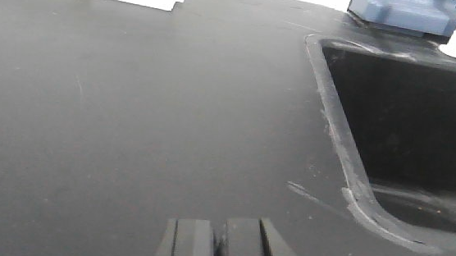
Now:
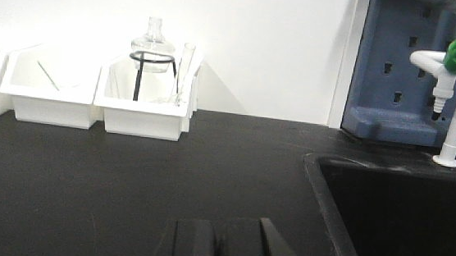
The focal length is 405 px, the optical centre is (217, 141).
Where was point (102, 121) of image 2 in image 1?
out of view
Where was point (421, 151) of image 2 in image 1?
[429, 39]
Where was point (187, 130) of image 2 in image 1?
[182, 0]
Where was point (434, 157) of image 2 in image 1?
[440, 47]
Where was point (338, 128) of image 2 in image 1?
[344, 11]
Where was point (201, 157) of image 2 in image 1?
[196, 30]
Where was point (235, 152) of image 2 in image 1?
[233, 27]
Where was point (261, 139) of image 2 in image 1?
[261, 16]
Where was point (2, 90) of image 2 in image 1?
out of view
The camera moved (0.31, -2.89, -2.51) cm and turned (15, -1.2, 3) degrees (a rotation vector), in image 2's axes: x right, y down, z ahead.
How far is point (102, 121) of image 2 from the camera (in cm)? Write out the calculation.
Match in image 1: out of view, so can't triangulate
Estimated depth ≈ 76.5 cm
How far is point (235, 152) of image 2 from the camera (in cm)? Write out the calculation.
Match in image 1: (233, 27)
Lens distortion: small
With the camera's turn undone = (233, 27) rotated by (-15, 1.2, -3) degrees = (238, 135)
Shift in y = 135 − 152 = -17 px
Pixels from centre = 135 − 141 = -6 px
Depth = (focal length × move down − pixels from centre × move ahead) / shift = (405 × (-2.89) − (-6) × (-2.51)) / (-17) = (-1170.45 − 15.06) / (-17) = -1185.51 / (-17) = 69.7 cm
